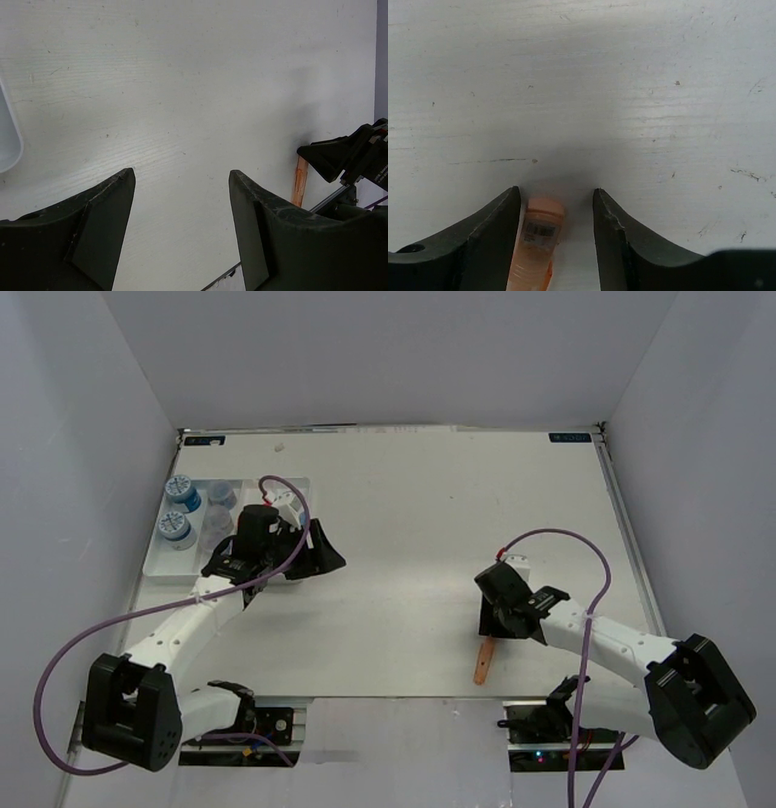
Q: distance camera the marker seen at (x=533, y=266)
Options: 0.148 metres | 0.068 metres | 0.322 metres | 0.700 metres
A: 0.148 metres
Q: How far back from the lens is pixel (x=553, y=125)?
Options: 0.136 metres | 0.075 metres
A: 0.136 metres
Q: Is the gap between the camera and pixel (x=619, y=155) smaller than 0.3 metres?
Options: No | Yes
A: Yes
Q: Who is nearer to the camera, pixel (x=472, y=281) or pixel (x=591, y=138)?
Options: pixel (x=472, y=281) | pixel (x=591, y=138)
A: pixel (x=472, y=281)
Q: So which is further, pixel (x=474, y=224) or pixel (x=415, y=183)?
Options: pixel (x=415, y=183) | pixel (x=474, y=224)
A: pixel (x=415, y=183)
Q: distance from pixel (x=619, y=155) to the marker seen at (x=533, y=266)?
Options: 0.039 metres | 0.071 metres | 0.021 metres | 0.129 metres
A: 0.071 metres
